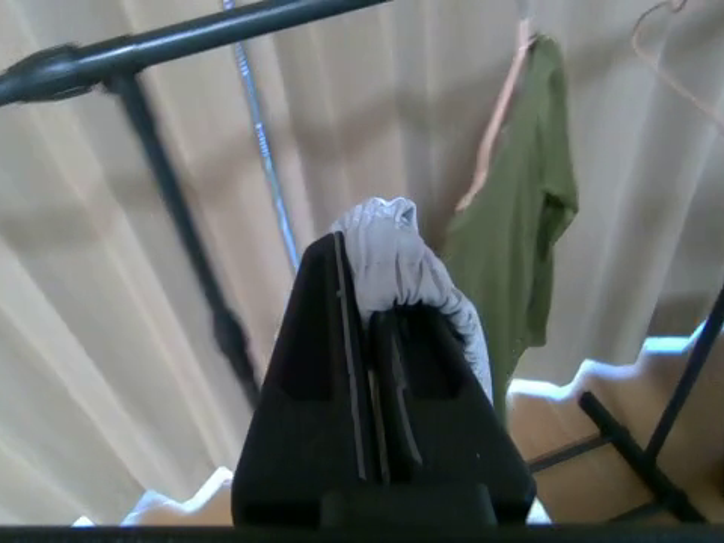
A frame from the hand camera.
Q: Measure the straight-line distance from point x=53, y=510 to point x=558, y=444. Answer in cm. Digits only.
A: 117.9
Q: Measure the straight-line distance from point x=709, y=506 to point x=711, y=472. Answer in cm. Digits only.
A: 7.9
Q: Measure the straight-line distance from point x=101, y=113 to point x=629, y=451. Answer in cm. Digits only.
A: 126.8
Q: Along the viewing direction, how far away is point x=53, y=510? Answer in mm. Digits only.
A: 1005
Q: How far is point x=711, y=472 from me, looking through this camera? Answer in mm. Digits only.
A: 1170
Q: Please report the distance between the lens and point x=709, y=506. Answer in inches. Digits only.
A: 44.2
